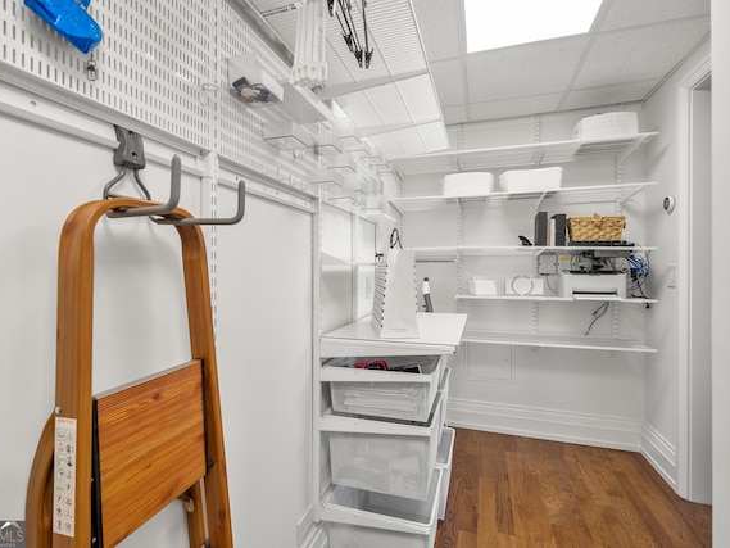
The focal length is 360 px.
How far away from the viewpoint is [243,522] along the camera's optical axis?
1.15 meters

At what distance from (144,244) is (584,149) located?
295cm

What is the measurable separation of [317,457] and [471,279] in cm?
192

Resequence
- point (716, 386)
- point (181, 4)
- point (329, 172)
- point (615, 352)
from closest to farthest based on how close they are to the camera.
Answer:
point (181, 4) → point (716, 386) → point (329, 172) → point (615, 352)

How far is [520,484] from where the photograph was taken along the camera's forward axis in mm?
2282

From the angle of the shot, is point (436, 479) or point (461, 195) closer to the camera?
point (436, 479)

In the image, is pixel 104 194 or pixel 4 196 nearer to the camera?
pixel 4 196

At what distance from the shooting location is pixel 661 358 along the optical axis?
8.20ft

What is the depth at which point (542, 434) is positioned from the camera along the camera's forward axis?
9.62 feet

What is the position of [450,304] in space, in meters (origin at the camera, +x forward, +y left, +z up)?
(3.18, -0.75, -0.27)

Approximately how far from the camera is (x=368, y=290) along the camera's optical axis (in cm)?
247

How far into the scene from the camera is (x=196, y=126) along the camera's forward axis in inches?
37.2

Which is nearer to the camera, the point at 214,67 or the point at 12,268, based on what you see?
the point at 12,268

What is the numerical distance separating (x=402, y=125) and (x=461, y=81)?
2.68ft

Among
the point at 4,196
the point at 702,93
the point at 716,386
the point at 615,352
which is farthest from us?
the point at 615,352

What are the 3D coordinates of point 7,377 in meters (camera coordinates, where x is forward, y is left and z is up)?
(0.57, 0.59, -0.17)

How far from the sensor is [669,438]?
2.38m

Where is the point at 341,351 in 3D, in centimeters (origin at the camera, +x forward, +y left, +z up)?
(160, 10, -34)

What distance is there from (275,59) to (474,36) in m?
1.21

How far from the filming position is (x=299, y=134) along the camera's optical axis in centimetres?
130

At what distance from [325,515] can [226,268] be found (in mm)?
1258

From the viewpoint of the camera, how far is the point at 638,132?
2535 mm

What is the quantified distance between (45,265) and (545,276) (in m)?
3.06
